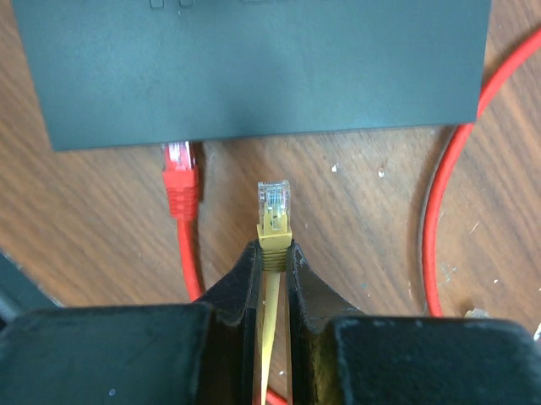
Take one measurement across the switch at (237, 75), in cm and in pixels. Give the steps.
Real size ≈ 15.7 cm
Edge pixels: (31, 75), (482, 75)
Size in pixels = 482 - 31 = 451 px
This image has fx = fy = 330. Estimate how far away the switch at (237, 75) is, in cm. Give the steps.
Depth = focal length * real size / size in pixels = 330 * 15.7 / 451 = 11.5 cm
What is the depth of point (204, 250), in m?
0.163
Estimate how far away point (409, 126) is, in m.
0.123
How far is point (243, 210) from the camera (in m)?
0.157
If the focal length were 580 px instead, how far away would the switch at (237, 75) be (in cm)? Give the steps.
Depth = focal length * real size / size in pixels = 580 * 15.7 / 451 = 20.2 cm
